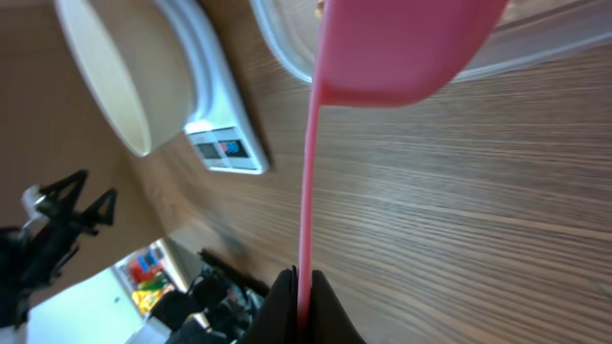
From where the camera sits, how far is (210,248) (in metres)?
0.736

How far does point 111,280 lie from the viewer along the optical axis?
92.04 inches

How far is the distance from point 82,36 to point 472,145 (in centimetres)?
39.4

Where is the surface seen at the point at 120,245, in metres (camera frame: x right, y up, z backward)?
(-0.617, -0.251, -1.047)

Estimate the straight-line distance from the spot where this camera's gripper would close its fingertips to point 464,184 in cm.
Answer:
14.4

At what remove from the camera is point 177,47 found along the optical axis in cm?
28.6

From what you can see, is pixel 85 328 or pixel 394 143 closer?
pixel 394 143

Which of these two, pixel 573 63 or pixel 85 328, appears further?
pixel 85 328

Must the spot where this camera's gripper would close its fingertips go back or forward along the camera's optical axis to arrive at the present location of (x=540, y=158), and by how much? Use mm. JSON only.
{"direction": "forward", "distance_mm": 61}

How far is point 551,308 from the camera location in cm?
18.7

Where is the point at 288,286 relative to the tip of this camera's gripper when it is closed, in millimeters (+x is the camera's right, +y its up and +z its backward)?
(-3, 5, 15)

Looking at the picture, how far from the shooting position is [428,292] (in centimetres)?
26.0

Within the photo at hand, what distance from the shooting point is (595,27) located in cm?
7.5

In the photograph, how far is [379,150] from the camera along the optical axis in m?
0.231

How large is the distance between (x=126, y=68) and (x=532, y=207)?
29.6 cm

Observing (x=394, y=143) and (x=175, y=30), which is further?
(x=175, y=30)

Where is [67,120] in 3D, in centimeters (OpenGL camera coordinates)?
(-71.0, 15.3, -92.7)

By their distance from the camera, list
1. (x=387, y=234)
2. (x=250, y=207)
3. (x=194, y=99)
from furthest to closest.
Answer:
(x=250, y=207), (x=194, y=99), (x=387, y=234)

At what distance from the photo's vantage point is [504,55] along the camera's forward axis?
0.091 m

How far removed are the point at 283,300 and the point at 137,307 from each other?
9.364 feet

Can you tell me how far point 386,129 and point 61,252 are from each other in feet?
2.064

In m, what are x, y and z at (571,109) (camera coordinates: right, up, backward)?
(0.122, 0.028, -0.139)

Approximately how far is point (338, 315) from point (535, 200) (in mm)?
157

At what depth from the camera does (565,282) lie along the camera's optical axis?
0.572 ft

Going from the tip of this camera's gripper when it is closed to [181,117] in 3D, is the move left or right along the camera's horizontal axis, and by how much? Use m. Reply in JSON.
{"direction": "left", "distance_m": 0.122}

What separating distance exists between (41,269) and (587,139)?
734 millimetres

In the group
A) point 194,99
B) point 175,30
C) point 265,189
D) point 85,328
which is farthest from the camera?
point 85,328
